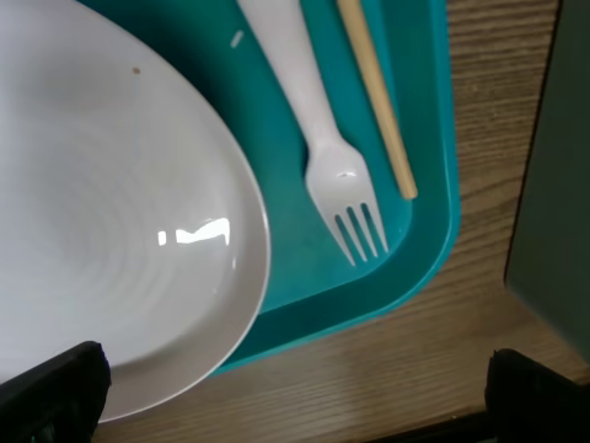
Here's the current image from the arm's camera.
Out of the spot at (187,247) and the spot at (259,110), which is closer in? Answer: The spot at (259,110).
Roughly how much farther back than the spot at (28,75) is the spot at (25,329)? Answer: Around 0.05m.
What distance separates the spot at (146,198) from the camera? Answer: Around 0.15m.
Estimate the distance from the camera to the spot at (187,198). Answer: Around 0.16m.
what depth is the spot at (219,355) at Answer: Around 0.18m.
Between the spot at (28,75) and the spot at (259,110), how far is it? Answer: Around 0.07m.
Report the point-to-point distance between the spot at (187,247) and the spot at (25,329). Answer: Around 0.08m.
